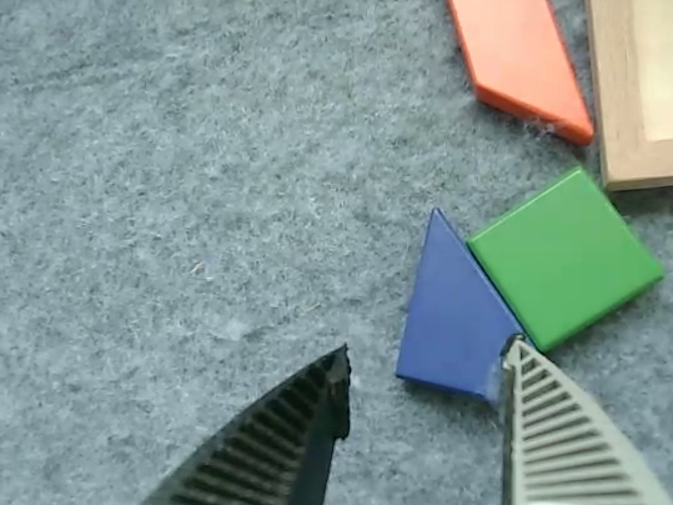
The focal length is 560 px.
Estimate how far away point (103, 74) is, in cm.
19.7
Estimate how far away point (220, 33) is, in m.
0.188
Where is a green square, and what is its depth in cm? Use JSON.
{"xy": [562, 256], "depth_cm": 14.1}
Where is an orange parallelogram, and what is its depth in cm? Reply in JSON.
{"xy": [515, 53], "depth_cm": 15.2}
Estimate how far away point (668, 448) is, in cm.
13.7
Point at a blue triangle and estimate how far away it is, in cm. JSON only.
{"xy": [460, 324], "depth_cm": 14.4}
